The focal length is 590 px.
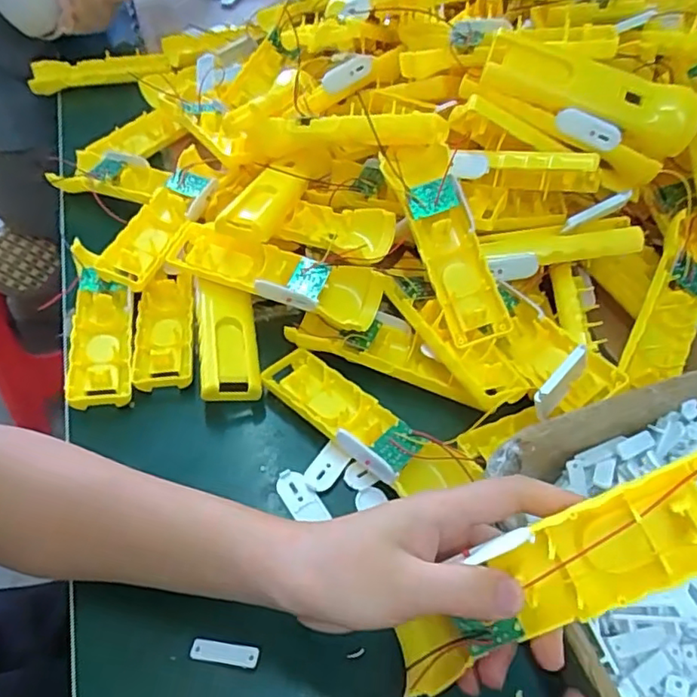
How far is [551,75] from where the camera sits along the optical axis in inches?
17.11

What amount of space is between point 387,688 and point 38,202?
0.88 metres

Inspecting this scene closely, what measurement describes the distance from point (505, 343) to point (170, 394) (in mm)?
248

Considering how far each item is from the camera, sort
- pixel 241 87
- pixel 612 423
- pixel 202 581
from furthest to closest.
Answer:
pixel 241 87 → pixel 612 423 → pixel 202 581

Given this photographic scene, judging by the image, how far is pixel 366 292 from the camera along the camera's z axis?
0.44m

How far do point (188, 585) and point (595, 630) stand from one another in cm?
19.7

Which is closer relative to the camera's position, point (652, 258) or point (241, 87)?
point (652, 258)

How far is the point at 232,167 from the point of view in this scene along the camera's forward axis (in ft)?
1.75

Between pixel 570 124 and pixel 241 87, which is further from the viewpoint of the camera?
pixel 241 87

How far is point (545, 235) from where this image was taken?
0.45m

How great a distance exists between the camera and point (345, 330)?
43.1cm

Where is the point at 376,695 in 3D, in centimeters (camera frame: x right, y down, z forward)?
(1.5, 18.3, 31.0)

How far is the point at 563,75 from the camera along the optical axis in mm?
434

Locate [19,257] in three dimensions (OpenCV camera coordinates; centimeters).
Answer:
(-55.0, -15.2, 97.9)

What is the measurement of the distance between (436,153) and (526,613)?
0.34 metres

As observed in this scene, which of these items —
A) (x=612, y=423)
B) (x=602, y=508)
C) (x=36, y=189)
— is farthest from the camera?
(x=36, y=189)

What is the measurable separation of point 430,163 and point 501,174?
0.192 ft

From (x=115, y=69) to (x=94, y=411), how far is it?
486 mm

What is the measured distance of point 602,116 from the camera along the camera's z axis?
43.8cm

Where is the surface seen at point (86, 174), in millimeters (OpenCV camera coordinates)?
(-244, -162, 547)

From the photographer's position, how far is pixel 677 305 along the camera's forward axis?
417mm

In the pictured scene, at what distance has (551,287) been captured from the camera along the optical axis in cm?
47.5
